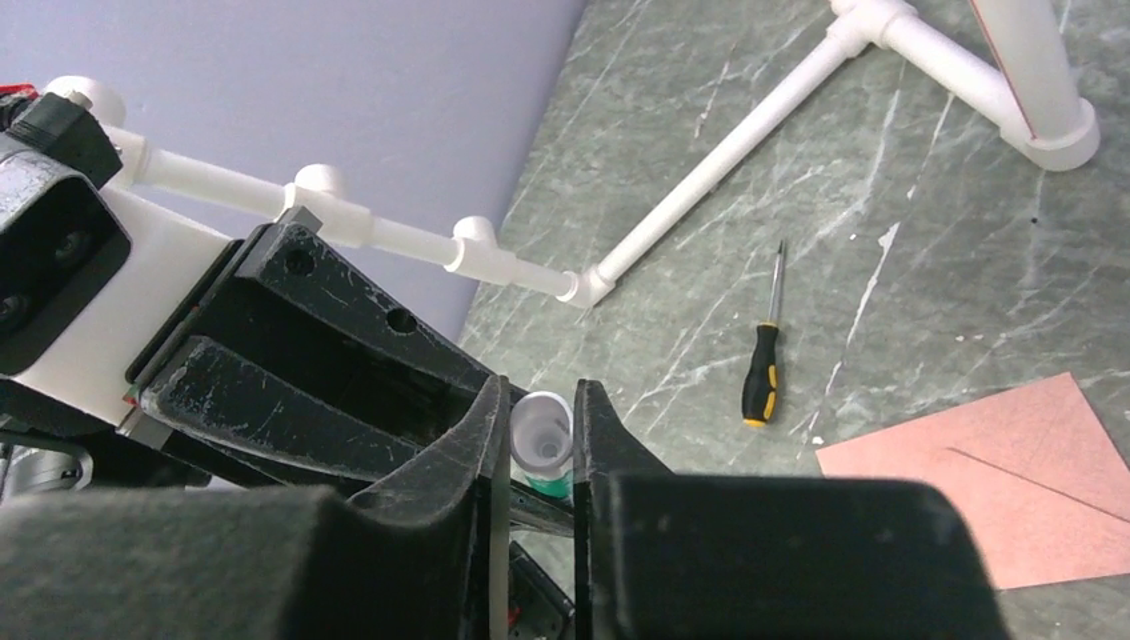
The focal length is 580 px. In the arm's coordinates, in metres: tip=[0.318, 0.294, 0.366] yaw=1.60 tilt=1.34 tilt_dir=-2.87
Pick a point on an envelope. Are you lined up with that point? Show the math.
Envelope: at (1014, 452)
Spot straight below the gripper: (949, 477)
Error right in the picture ≈ 0.039 m
Error up in the picture ≈ 0.012 m
Picture right, in the arm's axes = (cos(yaw), sin(yaw)) = (cos(1.60), sin(1.60)) = (-0.029, 1.000)
Picture up, in the arm's axes = (-sin(yaw), cos(yaw)) = (-1.000, -0.029)
Move = error right × picture right + error up × picture up = 0.039 × (-0.029, 1.000) + 0.012 × (-1.000, -0.029) = (-0.013, 0.039) m
New position = tip + move = (0.318, 0.294) + (-0.013, 0.039) = (0.305, 0.333) m
Distance to move = √((-0.013)² + 0.039²) = 0.041 m
Lined up (within 0.02 m)? 0.041 ≥ 0.02, so no
